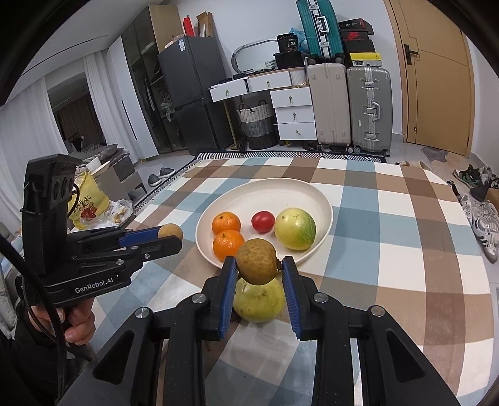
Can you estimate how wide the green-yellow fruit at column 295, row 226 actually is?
4.7 cm

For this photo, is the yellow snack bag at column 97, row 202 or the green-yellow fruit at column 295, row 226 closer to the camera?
the green-yellow fruit

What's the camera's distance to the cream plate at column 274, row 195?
33.8 cm

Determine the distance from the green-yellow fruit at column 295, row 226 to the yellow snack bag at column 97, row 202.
99.2 cm

